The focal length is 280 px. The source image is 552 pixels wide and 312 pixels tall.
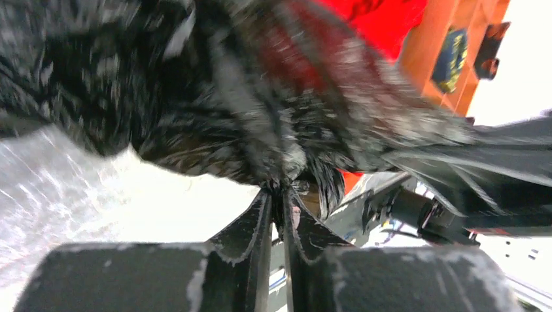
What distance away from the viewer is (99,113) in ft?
0.55

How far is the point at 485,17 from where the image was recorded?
0.48 metres

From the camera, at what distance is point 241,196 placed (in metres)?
0.28

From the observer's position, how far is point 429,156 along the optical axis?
0.15 metres

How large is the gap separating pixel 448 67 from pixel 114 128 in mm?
409

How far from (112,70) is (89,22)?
0.03m

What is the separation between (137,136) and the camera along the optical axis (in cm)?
18.5

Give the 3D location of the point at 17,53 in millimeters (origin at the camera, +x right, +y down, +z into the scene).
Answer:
(-128, -51, 140)

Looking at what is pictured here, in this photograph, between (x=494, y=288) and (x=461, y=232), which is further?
(x=461, y=232)

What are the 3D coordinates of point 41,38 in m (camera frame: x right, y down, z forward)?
(-0.119, -0.060, 0.145)

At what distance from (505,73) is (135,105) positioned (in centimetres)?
73.6

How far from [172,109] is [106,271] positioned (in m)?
0.16

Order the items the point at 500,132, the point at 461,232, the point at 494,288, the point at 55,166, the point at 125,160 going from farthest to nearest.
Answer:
the point at 461,232 > the point at 125,160 > the point at 55,166 > the point at 500,132 > the point at 494,288

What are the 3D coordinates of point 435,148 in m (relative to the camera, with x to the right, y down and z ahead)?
(0.085, -0.004, 0.149)

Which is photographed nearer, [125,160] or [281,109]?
[281,109]

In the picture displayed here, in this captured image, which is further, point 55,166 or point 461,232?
point 461,232

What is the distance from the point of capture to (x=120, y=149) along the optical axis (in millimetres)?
188

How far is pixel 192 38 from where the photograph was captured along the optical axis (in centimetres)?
16.4

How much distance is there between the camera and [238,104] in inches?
6.35

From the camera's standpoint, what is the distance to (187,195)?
238mm

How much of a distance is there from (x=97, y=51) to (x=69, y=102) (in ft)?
0.11

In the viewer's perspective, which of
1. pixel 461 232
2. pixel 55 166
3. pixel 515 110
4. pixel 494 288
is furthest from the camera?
pixel 515 110

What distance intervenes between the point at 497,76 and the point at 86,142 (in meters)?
0.77
